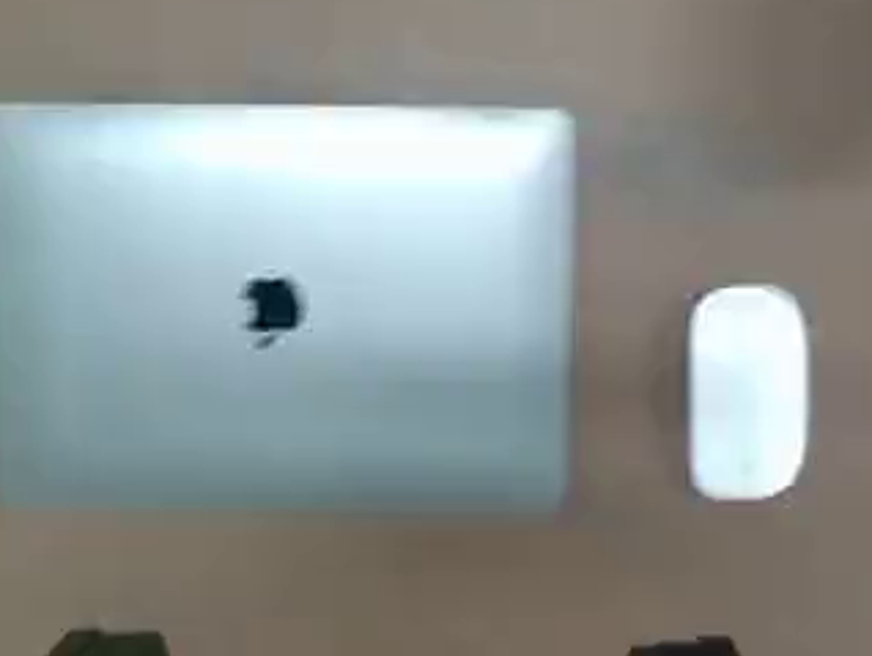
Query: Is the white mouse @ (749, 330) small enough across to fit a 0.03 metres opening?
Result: No
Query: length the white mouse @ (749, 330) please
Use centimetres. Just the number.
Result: 11.0
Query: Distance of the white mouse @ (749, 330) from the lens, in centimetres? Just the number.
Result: 54.7
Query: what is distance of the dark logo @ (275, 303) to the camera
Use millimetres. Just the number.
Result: 547
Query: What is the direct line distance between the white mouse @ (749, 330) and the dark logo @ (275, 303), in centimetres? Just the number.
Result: 24.5
